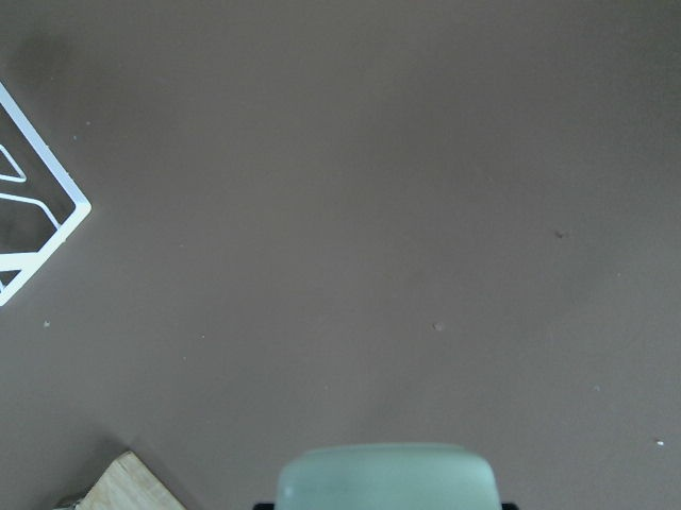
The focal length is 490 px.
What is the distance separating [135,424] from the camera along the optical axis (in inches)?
15.26

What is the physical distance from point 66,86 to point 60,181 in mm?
75

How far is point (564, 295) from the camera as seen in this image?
0.977 feet

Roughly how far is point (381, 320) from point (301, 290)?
0.060 m

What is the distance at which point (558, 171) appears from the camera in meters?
0.295

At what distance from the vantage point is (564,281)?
0.297 metres

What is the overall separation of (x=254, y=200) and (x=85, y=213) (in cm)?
14.4

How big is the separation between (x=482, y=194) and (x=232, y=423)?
241 millimetres

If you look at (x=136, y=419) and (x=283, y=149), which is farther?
(x=136, y=419)

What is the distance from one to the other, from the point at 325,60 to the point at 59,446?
14.84 inches

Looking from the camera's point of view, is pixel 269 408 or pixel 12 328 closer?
pixel 269 408

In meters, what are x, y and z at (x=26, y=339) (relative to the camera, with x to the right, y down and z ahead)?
(-0.266, 0.072, 0.413)

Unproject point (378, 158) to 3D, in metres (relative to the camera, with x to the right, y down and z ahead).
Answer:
(0.024, -0.062, 0.324)

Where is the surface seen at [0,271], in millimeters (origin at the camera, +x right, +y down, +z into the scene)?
(-281, 15, 404)

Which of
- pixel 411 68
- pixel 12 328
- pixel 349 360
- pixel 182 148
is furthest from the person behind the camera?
pixel 12 328

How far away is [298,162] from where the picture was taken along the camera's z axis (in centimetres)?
33.9

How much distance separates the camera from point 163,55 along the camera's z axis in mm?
362

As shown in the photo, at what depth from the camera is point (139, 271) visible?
1.242 ft

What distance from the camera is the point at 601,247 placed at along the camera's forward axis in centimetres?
29.1

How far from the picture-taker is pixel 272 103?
1.119ft

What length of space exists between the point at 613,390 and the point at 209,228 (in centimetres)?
28.6

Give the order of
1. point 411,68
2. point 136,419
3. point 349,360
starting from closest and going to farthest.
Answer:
1. point 411,68
2. point 349,360
3. point 136,419

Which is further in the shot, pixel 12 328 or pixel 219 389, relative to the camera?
pixel 12 328
